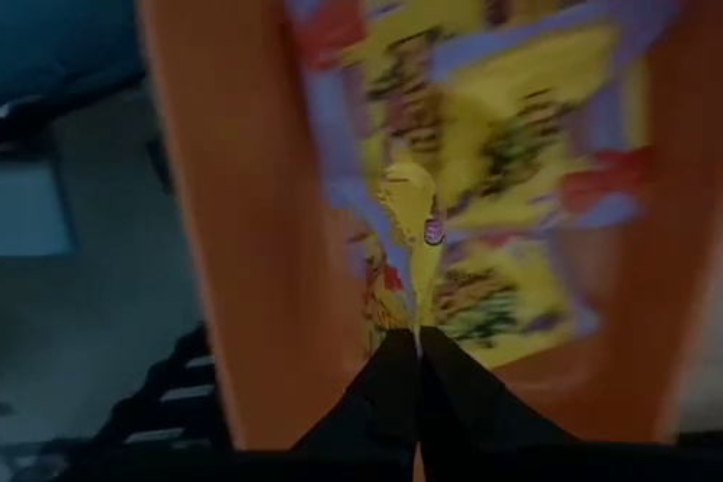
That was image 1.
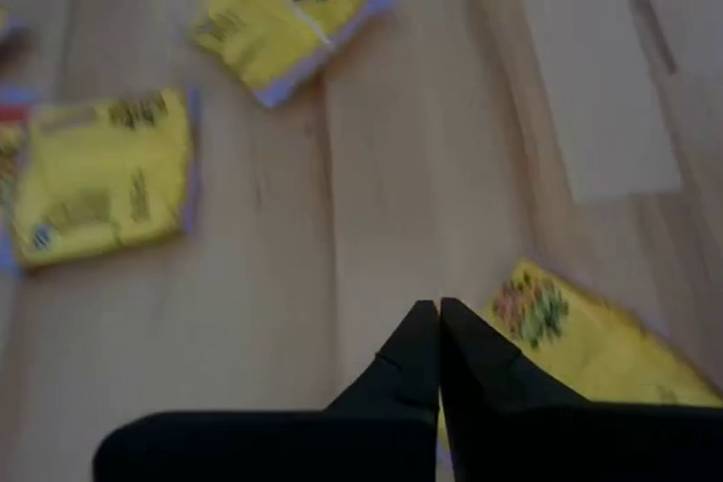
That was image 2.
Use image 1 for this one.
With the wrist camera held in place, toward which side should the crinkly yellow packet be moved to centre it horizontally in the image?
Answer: left
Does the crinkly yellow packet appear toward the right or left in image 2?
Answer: left
